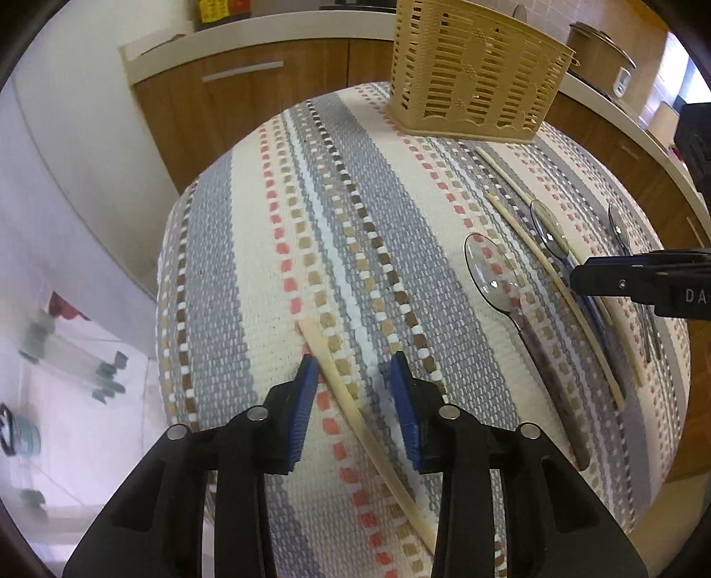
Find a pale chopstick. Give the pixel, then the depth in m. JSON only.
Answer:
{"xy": [337, 391], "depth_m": 0.123}

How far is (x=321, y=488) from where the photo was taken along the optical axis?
103 millimetres

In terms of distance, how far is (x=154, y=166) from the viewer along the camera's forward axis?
402 mm

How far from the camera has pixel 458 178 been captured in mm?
197

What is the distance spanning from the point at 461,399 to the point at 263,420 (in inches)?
3.80

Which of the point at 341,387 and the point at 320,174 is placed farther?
the point at 320,174

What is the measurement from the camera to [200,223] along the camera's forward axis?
168 mm

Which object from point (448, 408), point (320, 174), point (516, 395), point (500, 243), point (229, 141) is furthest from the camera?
point (229, 141)

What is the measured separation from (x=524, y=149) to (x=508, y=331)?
0.778 feet

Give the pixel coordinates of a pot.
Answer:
(600, 45)

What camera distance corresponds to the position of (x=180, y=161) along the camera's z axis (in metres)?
0.443

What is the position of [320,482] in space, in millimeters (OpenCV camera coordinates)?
(-16, 87, 104)

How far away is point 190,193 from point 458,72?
0.822 feet

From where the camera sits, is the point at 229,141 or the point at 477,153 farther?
the point at 229,141

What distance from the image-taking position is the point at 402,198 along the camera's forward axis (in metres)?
0.182

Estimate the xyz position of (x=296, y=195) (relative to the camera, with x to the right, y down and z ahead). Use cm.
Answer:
(-4.2, -7.0, 18.1)

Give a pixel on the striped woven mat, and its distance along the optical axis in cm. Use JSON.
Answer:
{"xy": [267, 249], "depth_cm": 15.9}

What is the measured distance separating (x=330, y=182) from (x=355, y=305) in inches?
3.88

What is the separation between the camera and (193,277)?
0.488ft

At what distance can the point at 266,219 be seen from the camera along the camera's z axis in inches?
6.67
